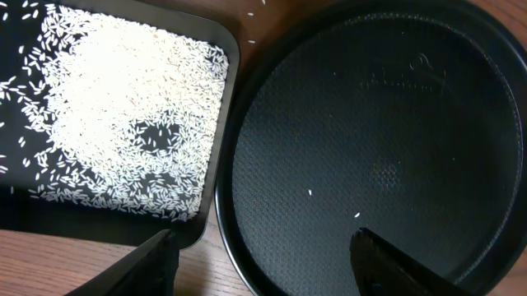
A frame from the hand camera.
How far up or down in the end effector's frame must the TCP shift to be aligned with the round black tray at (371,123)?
It's 2.5 centimetres down in the gripper's frame.
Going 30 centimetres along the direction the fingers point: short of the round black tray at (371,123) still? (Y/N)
N
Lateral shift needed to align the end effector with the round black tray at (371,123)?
My estimate is 10.8 centimetres right.
